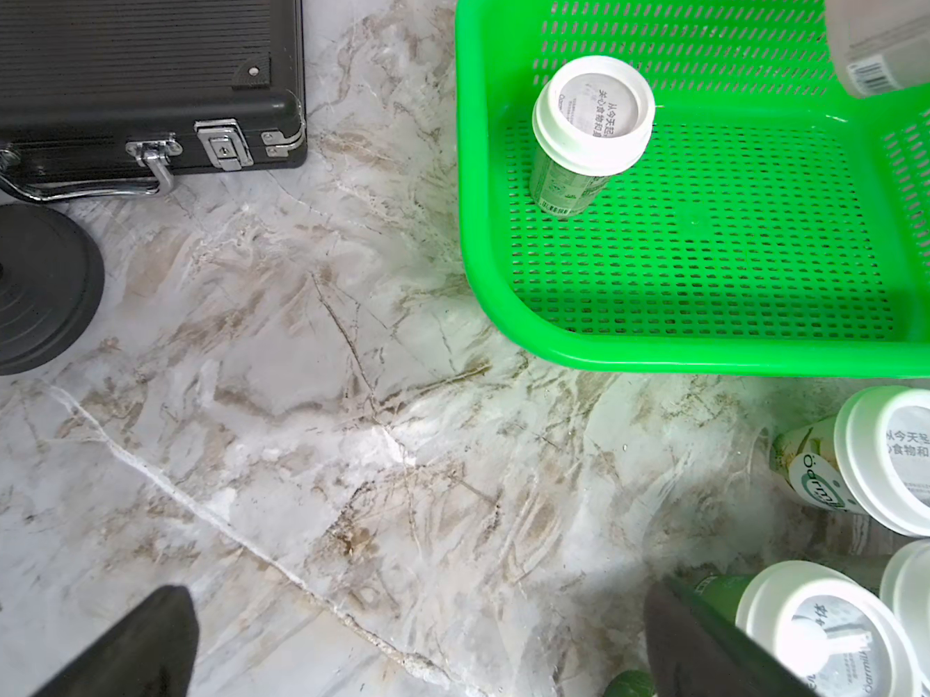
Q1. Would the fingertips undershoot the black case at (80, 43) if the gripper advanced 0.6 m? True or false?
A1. false

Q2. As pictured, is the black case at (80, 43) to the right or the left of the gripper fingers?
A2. left

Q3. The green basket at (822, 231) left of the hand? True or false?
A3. false

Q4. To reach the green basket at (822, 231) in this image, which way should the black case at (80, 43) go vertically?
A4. down

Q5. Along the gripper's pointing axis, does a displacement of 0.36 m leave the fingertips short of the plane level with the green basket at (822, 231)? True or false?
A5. false

